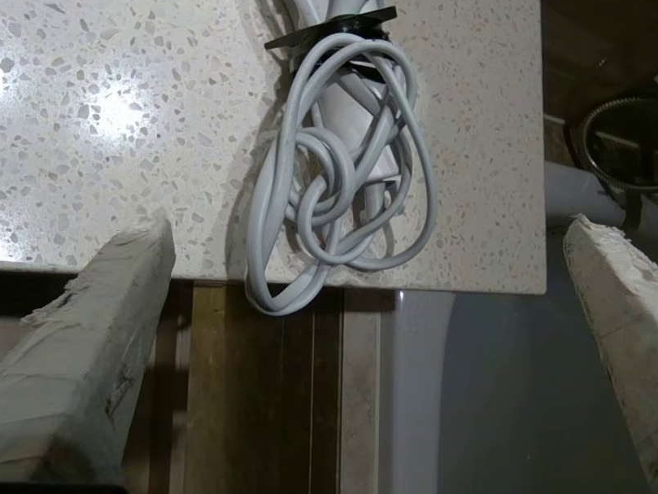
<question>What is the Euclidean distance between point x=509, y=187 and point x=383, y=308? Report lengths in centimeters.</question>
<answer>26.7 cm.</answer>
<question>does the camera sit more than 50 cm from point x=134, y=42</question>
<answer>No.</answer>
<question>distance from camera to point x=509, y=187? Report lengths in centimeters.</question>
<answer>31.1 cm.</answer>
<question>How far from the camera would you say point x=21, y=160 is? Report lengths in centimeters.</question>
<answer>17.8 cm.</answer>
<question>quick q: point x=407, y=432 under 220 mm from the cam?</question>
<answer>No.</answer>
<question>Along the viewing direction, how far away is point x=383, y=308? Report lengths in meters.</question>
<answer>0.554 m.</answer>
